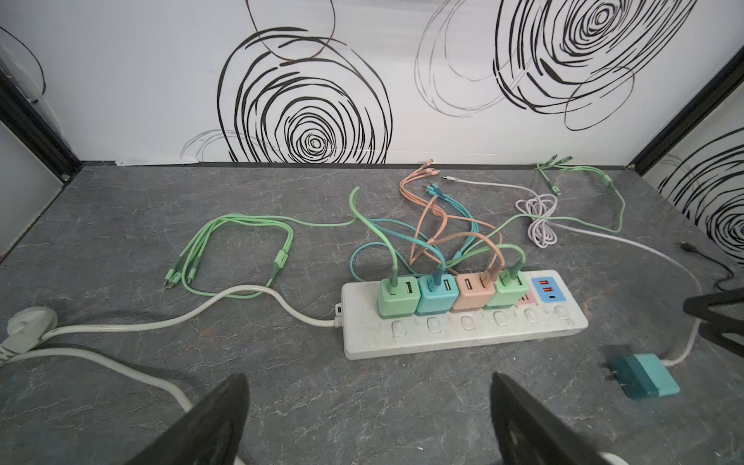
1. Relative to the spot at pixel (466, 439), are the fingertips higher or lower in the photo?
higher
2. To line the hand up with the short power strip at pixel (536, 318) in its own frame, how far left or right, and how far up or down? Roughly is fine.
205 millimetres right and 136 millimetres down
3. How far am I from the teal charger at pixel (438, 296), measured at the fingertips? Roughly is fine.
190 millimetres
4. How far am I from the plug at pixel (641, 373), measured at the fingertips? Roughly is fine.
379 millimetres
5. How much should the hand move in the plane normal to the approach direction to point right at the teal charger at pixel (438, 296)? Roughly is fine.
74 millimetres right and 85 millimetres down
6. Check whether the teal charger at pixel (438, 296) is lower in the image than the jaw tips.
no
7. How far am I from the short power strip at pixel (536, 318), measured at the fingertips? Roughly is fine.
301 millimetres
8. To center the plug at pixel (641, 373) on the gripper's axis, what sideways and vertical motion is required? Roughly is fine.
310 millimetres right and 172 millimetres down
